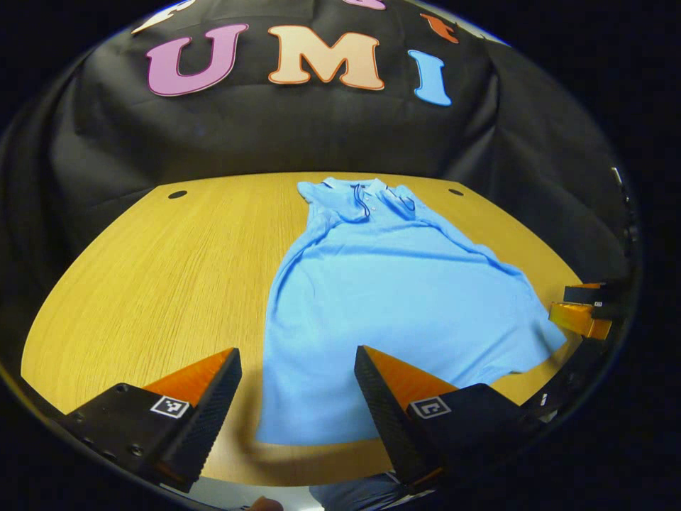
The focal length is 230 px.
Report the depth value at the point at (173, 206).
~402mm
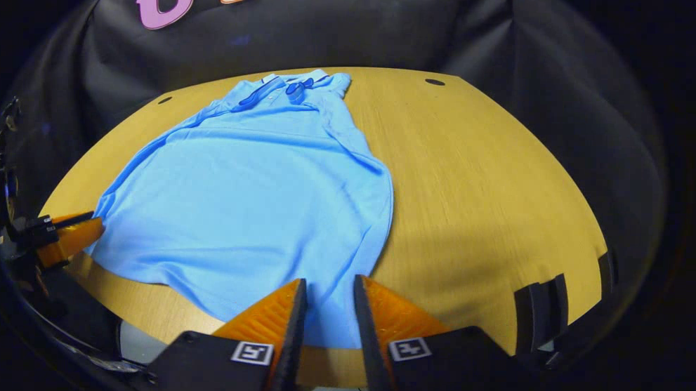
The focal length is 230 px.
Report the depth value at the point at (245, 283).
~151mm
